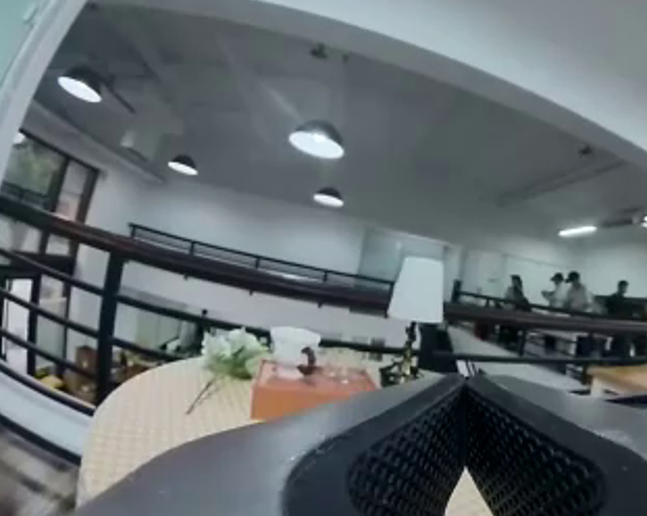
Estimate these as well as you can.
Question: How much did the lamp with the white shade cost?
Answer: I can't tell the lamp's price from what I see.

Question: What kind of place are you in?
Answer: Indoors, by a railing on an upper level

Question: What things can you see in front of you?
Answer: I can see a table with white flowers, an orange box, a white container and a lamp, with railings, ceiling lights and some people beyond.

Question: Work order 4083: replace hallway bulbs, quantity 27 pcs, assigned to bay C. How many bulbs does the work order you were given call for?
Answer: 27 pcs

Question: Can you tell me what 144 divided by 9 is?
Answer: 144 divided by 9 is 16.

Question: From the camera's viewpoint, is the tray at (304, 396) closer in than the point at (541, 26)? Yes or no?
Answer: yes

